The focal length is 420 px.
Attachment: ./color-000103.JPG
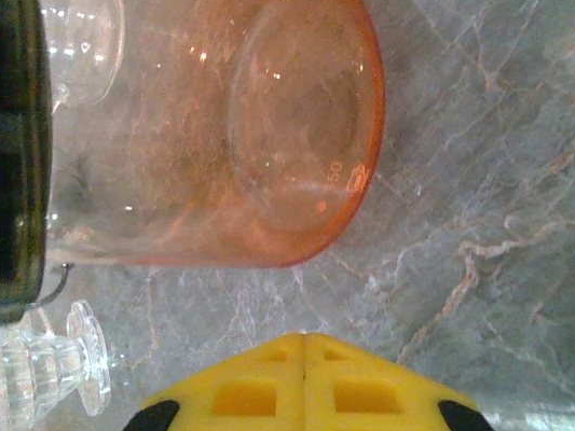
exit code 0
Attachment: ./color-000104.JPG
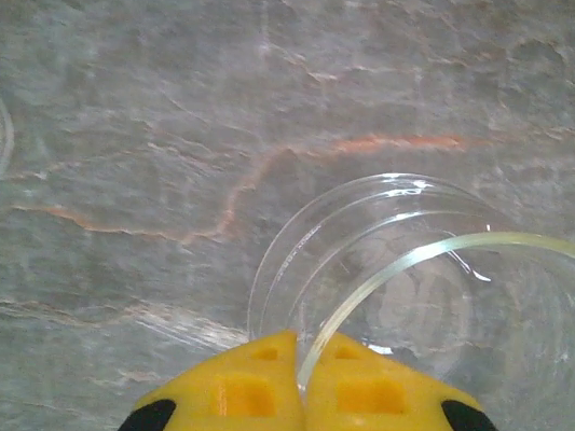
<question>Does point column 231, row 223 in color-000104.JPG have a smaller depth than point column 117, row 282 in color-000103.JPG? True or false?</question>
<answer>True</answer>
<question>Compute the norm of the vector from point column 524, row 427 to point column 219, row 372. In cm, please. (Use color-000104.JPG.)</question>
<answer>Approx. 15.8 centimetres</answer>
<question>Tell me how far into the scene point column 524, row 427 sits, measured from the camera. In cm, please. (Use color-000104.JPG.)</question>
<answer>Approx. 17.1 centimetres</answer>
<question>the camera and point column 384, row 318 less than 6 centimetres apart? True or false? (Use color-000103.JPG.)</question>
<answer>False</answer>
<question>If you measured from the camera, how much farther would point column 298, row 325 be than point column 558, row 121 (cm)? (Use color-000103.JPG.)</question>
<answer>Approx. 7.6 centimetres</answer>
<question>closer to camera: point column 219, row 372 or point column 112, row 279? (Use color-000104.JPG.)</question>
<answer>Point column 219, row 372</answer>
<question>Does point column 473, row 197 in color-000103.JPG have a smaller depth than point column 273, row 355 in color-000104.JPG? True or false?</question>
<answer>False</answer>
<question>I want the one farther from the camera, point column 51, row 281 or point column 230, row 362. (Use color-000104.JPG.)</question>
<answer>Point column 51, row 281</answer>
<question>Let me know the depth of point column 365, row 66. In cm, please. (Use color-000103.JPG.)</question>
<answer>Approx. 12.0 centimetres</answer>
